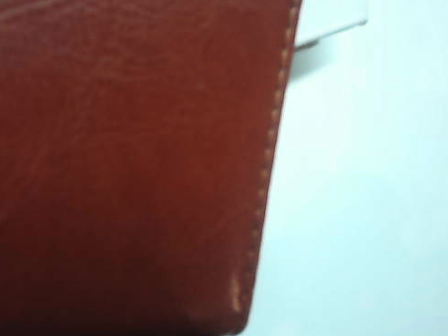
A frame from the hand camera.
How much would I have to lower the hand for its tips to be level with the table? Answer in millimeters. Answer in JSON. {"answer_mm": 25}
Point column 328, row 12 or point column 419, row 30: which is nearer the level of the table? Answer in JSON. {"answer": "point column 419, row 30"}
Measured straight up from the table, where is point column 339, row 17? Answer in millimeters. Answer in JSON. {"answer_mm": 23}
